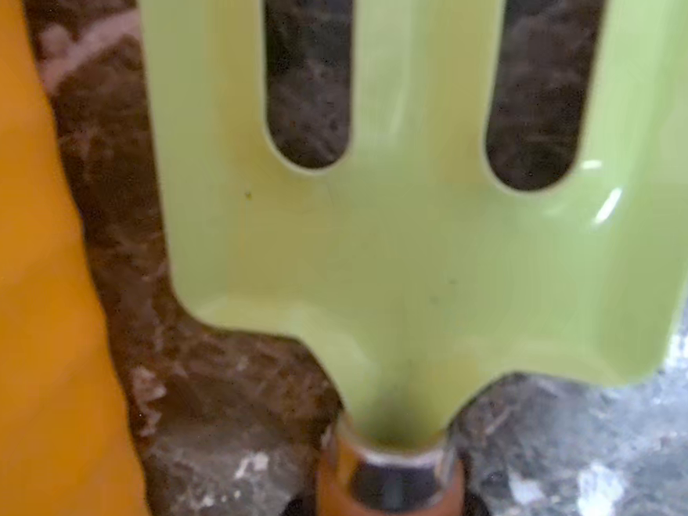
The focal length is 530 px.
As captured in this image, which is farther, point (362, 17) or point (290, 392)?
point (290, 392)

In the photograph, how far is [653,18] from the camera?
0.06 meters

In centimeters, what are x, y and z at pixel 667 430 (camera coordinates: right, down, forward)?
(5.3, 2.6, 8.3)

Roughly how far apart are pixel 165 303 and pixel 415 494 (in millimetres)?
50

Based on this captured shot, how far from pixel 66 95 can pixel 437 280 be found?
0.199ft

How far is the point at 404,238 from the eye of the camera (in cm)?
7.5

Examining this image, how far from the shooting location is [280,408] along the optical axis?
3.83 inches

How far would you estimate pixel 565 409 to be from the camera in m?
0.09

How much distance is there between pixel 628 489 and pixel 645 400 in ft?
0.06

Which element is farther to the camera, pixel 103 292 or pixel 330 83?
pixel 103 292

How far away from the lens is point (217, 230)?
8.0 cm

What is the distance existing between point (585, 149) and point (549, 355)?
0.03 m

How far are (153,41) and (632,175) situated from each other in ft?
0.21

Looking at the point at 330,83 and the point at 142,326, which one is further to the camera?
the point at 142,326

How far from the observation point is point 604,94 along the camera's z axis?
2.49 inches

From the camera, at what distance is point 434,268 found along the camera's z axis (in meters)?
0.08

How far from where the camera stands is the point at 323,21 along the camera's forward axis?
0.07 meters

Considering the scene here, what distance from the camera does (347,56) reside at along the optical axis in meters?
0.07

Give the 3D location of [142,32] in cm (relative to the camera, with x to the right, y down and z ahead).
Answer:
(-2.6, -2.8, 7.0)

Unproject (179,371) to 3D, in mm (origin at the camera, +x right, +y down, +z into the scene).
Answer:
(-29, 19, 98)
